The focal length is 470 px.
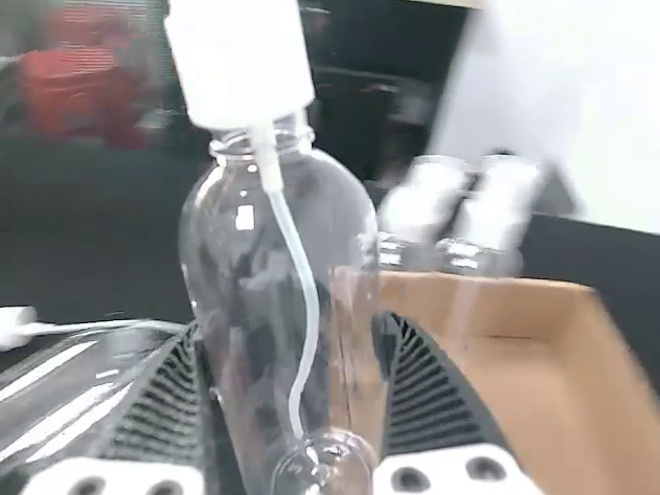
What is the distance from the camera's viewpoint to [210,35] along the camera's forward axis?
94 millimetres

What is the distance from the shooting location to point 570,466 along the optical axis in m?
0.259

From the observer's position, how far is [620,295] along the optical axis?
36.4cm

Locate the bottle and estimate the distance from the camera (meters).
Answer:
(270, 313), 0.126 meters

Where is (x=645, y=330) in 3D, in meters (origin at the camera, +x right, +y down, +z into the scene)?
(0.224, 0.059, 0.341)

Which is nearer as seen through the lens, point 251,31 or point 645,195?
point 251,31

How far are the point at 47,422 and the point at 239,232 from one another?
20.2cm

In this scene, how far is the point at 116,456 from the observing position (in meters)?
0.104

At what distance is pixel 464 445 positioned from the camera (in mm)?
108

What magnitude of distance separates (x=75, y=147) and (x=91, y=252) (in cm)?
14.6

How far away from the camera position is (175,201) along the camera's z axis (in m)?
0.393

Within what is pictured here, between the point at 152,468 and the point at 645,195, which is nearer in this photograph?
the point at 152,468

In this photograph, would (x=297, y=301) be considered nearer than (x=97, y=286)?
Yes

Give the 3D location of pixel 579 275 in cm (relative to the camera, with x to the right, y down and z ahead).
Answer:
(19.5, 2.2, 37.5)

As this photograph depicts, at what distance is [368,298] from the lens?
0.433 ft

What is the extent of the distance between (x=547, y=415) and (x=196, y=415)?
231 mm

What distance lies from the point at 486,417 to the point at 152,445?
3.11 inches

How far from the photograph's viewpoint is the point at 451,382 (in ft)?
0.410
